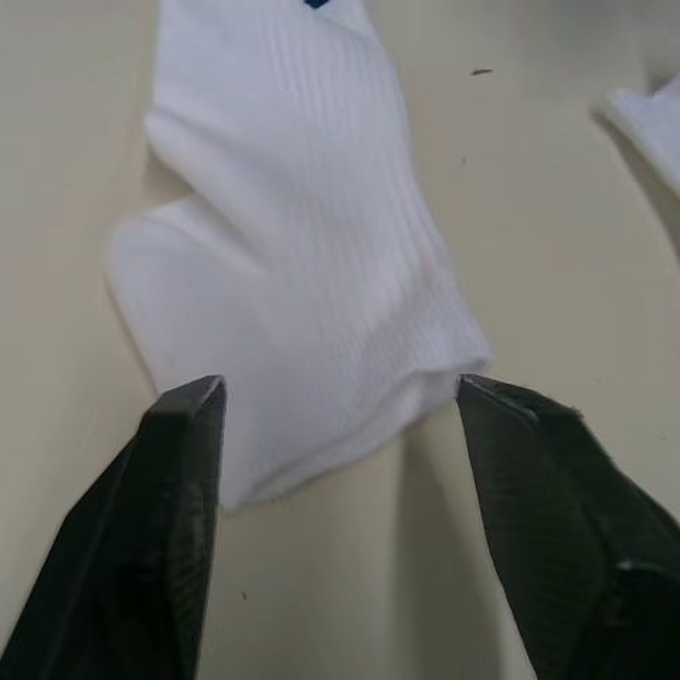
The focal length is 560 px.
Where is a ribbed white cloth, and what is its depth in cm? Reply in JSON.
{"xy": [296, 279], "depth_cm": 11.4}
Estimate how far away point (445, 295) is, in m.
0.115
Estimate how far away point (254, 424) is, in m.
0.104
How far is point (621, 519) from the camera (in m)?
0.061
